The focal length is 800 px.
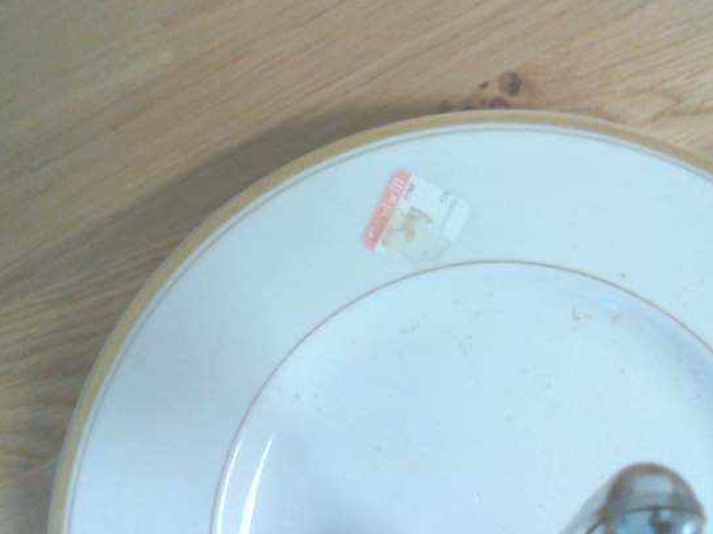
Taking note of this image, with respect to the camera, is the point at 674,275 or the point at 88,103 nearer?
the point at 674,275

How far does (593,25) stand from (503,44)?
30 mm

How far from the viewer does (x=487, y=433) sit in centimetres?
24.6

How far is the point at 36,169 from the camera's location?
10.48 inches

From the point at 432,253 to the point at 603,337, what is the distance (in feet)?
0.194

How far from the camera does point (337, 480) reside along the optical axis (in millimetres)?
247

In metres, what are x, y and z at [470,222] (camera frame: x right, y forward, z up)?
(0.034, 0.237, 0.013)

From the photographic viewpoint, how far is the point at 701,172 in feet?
0.752

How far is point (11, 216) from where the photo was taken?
0.265 meters

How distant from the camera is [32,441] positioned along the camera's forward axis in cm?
25.9

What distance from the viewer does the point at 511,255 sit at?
0.238m

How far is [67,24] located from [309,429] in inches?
6.13

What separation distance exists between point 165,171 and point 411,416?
0.113m

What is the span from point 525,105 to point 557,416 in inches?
3.98

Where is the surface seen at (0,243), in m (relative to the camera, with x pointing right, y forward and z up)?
(-0.115, 0.264, 0.007)

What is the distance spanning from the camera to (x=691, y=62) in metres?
0.262

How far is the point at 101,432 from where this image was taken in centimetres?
23.1

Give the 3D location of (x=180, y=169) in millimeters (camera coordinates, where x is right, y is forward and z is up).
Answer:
(-58, 265, 32)

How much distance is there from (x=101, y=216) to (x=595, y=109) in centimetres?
16.5
